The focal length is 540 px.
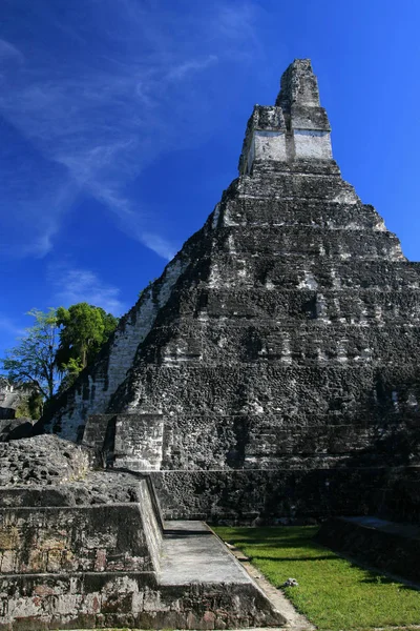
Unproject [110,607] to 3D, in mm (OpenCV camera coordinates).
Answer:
(-720, 2115, 3939)

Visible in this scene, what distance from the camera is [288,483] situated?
10695 millimetres

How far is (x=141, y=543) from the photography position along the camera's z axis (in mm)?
4227

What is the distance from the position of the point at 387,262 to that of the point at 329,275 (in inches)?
82.2

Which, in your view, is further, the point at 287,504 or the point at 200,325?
the point at 200,325

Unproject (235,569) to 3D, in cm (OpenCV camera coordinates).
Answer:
(23, 224, 479)

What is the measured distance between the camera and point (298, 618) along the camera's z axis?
4.36 meters

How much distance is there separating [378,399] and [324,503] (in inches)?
152

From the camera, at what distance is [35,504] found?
432cm

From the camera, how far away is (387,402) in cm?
1341

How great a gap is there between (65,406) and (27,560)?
569 inches

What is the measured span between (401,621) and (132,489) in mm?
2537

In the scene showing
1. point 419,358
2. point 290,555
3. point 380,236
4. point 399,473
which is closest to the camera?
point 290,555

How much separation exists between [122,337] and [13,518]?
15.3 m

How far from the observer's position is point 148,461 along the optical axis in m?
11.7

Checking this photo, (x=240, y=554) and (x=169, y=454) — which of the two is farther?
(x=169, y=454)

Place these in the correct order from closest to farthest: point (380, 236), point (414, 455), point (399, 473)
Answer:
point (399, 473) < point (414, 455) < point (380, 236)

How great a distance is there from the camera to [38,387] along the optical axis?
1305 inches

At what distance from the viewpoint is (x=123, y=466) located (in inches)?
456

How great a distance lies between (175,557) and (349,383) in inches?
361

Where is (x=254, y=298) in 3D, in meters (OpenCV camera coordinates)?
(1.29, -0.50, 15.64)

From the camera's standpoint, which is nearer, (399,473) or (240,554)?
(240,554)

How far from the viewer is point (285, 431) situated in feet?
39.7
